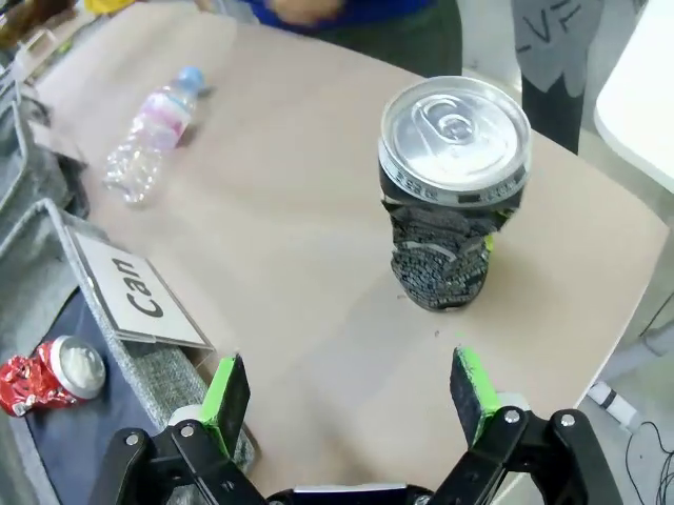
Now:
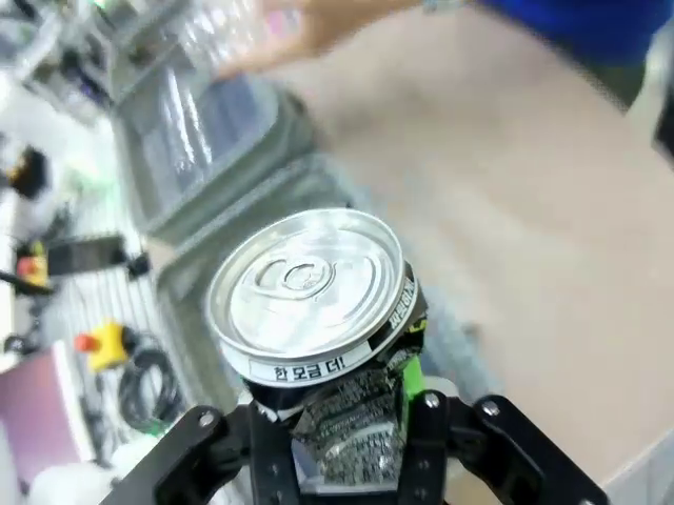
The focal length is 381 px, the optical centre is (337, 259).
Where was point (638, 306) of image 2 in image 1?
hidden
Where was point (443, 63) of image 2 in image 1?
[202, 92]
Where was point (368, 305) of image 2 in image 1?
moved
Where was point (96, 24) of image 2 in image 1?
out of view
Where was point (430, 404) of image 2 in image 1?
on the gripper
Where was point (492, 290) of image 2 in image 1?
[224, 301]
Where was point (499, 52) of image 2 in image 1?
[257, 63]
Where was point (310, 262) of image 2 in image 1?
moved
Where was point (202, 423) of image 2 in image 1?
on the gripper
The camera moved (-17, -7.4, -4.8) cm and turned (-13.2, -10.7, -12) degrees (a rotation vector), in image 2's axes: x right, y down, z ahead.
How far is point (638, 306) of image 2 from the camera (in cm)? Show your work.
Match in image 1: hidden, so can't triangulate
Depth ≈ 27.3 cm
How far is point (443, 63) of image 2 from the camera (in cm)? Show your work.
Match in image 1: (202, 92)
Lens distortion: too large to triangulate
Depth ≈ 42.6 cm
